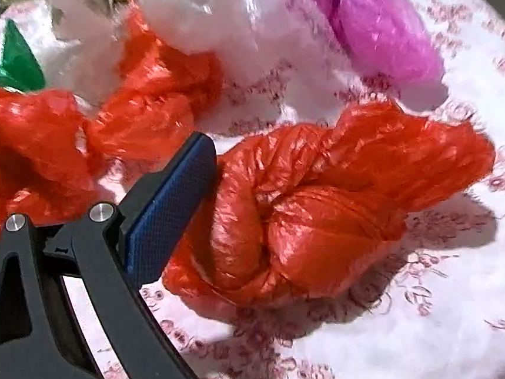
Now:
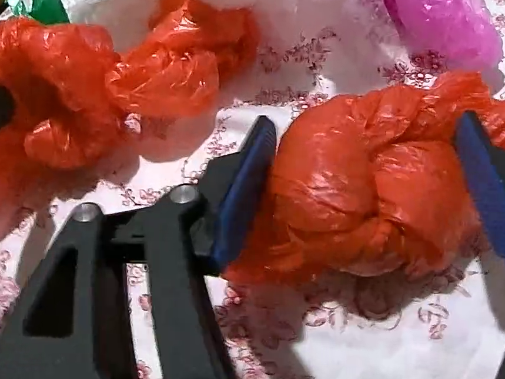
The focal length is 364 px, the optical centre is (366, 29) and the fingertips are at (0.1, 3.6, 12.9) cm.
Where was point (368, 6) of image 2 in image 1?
[320, 39]
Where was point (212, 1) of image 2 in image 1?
[181, 47]
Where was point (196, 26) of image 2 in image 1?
[168, 72]
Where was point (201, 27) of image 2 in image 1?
[173, 72]
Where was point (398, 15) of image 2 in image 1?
[348, 45]
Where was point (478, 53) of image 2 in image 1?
[424, 73]
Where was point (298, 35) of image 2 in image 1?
[260, 69]
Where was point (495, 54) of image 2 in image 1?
[439, 70]
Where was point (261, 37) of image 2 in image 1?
[225, 74]
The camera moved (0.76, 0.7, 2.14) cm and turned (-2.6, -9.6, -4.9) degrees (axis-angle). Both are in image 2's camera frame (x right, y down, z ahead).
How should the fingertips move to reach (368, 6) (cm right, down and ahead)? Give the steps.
Same point in image 1: (320, 39)
Lens distortion: small
Corrected for the turn = (320, 39) rotated by (2.6, 9.6, 4.9) degrees = (381, 21)
Shift in y = 21 − 6 = 15 px
Pixels from centre = 21 − 29 = -8 px
Depth = (focal length × move down − pixels from centre × move ahead) / shift = (364 × 0.7 − (-8) × 2.14) / 15 = (254.8 − (-17.12)) / 15 = 271.92 / 15 = 18.1 cm
Right of the camera = (x − centre x) × depth / focal length = (368 − 366) × 18.1 / 364 = 0.1 cm
Down from the camera = (y − centre y) × depth / focal length = (6 − 29) × 18.1 / 364 = -1.1 cm
From the fingertips = (right, down, depth) − fingertips = (0.1, -1.1, 18.1) − (0.1, 3.6, 12.9) = (0.0, -4.7, 5.2) cm
Would the fingertips close on that exact spot? no
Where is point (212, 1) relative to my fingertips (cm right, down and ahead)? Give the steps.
Same point in image 1: (181, 47)
Lens distortion: too large to triangulate
Depth ≈ 15.3 cm
Right of the camera ≈ -7.0 cm
Down from the camera ≈ -1.3 cm
From the fingertips = (right, down, depth) − fingertips = (-7.0, -1.3, 15.3) − (0.1, 3.6, 12.9) = (-7.1, -4.9, 2.4) cm
Would the fingertips close on that exact spot? no
